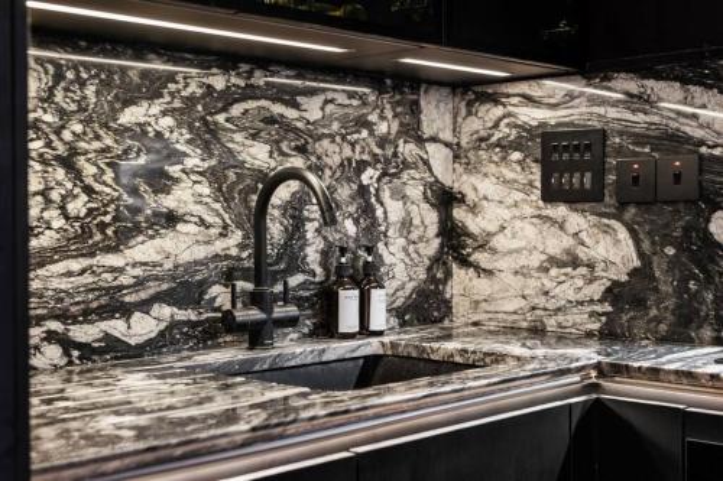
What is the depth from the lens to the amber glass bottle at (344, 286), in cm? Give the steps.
Edge pixels: (344, 246), (344, 337)
True span across the view ≈ 21.2 cm
Span in pixels = 337 − 246 = 91 px
Focal length ≈ 980 px
Distance from the camera = focal length × true span / span in pixels = 980 × 21.2 / 91 = 228.3 cm
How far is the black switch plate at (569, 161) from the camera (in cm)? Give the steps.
Edge pixels: (573, 129), (573, 203)
True span across the view ≈ 18.5 cm
Span in pixels = 203 − 129 = 74 px
Distance from the camera = focal length × true span / span in pixels = 980 × 18.5 / 74 = 245.0 cm
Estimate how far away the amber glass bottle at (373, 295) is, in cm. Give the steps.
Edge pixels: (372, 245), (372, 334)
True span across the view ≈ 21.1 cm
Span in pixels = 334 − 245 = 89 px
Distance from the camera = focal length × true span / span in pixels = 980 × 21.1 / 89 = 232.3 cm
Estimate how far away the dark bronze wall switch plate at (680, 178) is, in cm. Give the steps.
Edge pixels: (677, 154), (677, 201)
True span across the view ≈ 10.9 cm
Span in pixels = 201 − 154 = 47 px
Distance from the camera = focal length × true span / span in pixels = 980 × 10.9 / 47 = 227.3 cm
